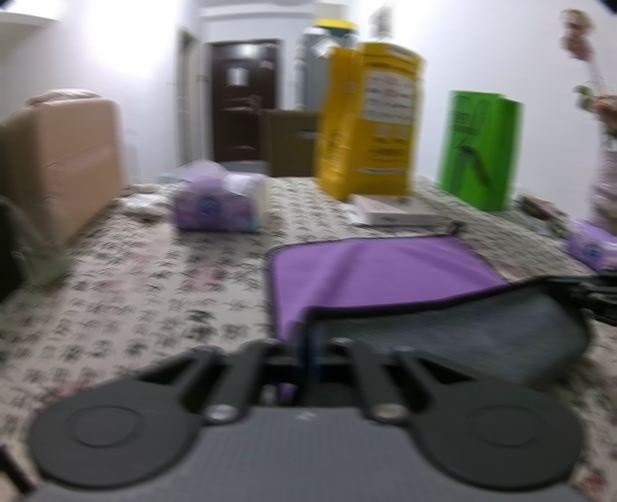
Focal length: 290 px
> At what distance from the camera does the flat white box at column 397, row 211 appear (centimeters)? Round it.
It's roughly 43cm from the lens.
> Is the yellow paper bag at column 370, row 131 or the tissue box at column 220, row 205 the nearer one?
The tissue box is in front.
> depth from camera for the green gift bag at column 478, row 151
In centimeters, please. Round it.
It's roughly 52cm from the lens.
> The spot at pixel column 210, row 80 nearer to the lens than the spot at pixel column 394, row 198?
no
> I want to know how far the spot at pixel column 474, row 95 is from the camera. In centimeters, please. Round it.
Its depth is about 49cm.
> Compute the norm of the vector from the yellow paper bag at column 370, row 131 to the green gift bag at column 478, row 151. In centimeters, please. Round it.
27cm or so.
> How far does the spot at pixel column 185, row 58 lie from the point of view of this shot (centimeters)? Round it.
295cm.
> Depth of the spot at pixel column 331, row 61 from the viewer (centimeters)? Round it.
I'd say 45cm.
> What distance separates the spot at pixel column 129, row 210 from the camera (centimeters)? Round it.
Close to 45cm.
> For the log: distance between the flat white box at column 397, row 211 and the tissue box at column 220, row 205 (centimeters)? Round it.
roughly 26cm
